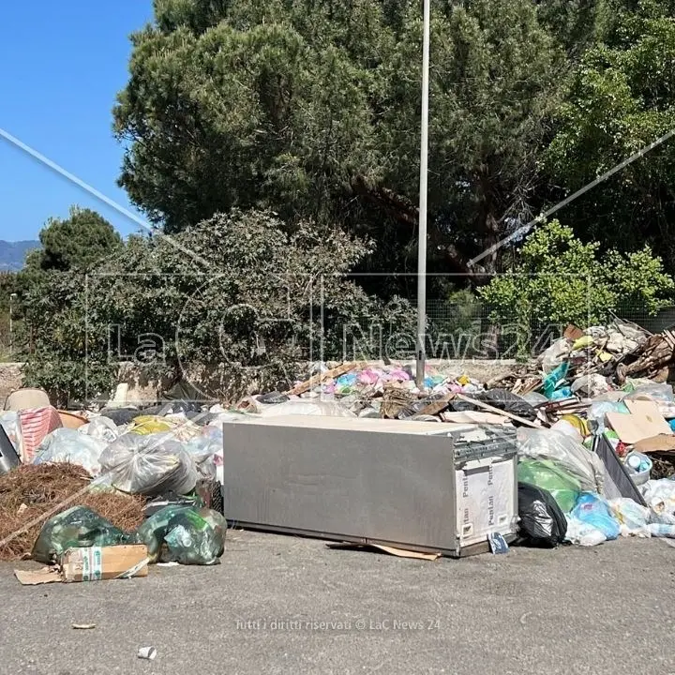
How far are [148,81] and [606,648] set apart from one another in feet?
45.5

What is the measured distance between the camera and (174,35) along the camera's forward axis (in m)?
15.3

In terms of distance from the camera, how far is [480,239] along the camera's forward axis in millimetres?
17219

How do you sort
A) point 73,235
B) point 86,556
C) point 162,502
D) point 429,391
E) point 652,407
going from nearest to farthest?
point 86,556 < point 162,502 < point 652,407 < point 429,391 < point 73,235

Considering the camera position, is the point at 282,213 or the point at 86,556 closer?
the point at 86,556

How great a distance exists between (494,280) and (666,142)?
3843 millimetres

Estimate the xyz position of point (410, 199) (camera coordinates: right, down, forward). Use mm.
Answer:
(1480, -2817, 15977)

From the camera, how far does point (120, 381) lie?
46.5ft

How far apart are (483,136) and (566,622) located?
38.3 ft

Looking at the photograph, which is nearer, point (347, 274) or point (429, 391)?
point (429, 391)

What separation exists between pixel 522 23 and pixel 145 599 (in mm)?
13774

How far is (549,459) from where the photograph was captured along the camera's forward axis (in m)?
6.84

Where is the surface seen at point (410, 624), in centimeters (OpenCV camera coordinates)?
(40, 157, 429)

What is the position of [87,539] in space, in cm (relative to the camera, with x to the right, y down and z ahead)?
(-170, 137, 533)

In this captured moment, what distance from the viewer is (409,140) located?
14.9 m

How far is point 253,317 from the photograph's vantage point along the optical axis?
13633 millimetres

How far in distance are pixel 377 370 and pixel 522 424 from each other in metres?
4.78

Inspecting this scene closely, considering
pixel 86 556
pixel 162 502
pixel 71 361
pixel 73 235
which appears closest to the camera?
pixel 86 556

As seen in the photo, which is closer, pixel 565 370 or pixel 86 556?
pixel 86 556

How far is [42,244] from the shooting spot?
24609 mm

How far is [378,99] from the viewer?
1568 centimetres

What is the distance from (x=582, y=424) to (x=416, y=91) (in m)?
8.50

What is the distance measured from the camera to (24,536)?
221 inches
